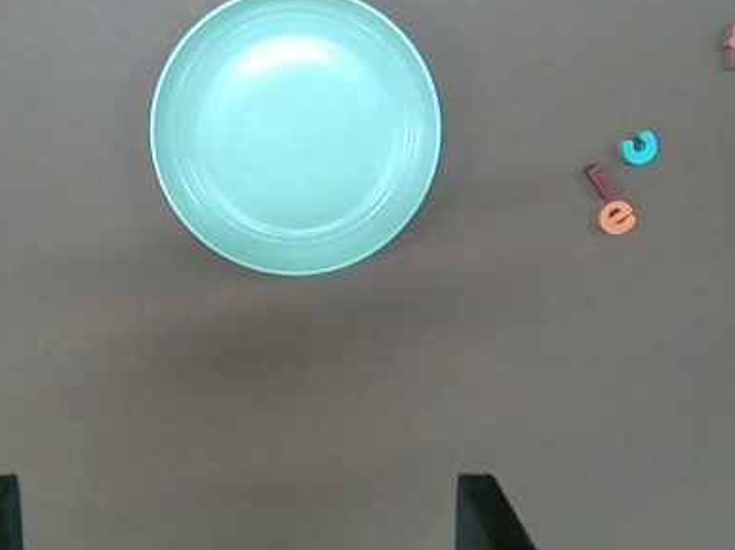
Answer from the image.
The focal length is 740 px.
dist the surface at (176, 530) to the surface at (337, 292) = 23.2 centimetres
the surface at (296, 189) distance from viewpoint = 52.0 centimetres
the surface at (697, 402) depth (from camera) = 61.1 centimetres
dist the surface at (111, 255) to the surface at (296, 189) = 14.3 centimetres
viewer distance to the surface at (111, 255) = 52.2 centimetres
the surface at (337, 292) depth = 55.1 centimetres
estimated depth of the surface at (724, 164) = 56.1 centimetres
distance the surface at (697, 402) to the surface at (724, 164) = 18.6 centimetres
